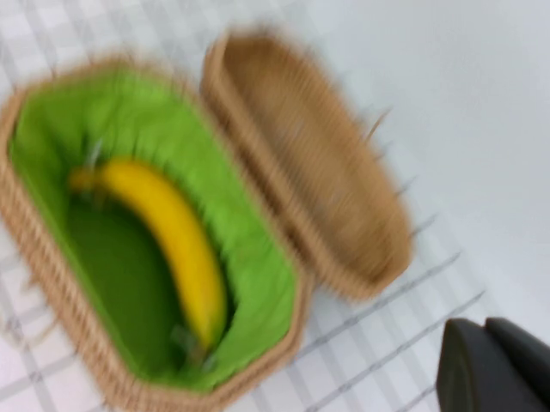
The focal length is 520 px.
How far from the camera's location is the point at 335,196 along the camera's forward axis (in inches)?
21.78

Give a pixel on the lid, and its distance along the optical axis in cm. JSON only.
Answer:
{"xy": [318, 180], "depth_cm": 55.5}

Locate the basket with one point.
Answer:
[296,322]

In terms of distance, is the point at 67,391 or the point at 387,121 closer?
the point at 67,391

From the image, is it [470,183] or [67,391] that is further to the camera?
[470,183]

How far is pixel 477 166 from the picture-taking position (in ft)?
1.93

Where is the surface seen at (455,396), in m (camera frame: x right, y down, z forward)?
(0.037, 0.036, 0.106)

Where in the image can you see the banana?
[176,241]

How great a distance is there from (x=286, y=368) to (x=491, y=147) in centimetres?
32.5

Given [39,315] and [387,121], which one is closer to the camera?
[39,315]

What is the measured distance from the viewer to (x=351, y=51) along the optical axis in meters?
0.68

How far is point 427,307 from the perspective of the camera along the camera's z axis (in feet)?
1.88

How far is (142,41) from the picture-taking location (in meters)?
0.59

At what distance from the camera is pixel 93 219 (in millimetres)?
468

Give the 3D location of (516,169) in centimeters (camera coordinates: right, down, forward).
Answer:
(25.9, -5.1, 56.1)

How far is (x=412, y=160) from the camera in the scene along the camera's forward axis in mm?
634

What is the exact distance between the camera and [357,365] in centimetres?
52.4

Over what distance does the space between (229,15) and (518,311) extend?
1.575ft

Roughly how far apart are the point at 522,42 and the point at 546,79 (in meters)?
0.04

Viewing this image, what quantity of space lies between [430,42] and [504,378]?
0.57 m
